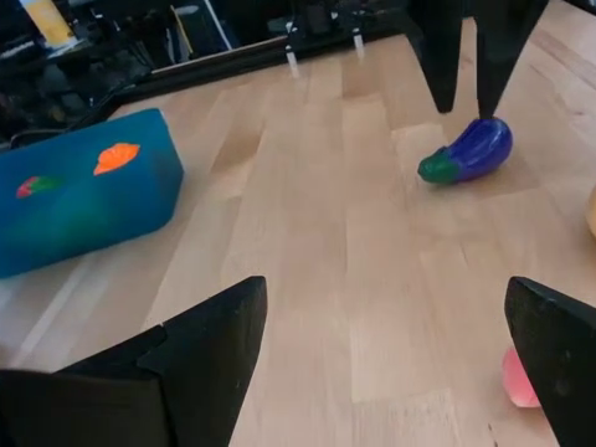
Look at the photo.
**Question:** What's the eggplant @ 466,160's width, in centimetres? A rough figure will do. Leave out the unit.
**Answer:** 3

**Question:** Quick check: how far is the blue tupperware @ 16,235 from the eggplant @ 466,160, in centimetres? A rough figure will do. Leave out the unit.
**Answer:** 36

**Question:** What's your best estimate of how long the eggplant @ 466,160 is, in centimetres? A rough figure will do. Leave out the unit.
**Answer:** 7

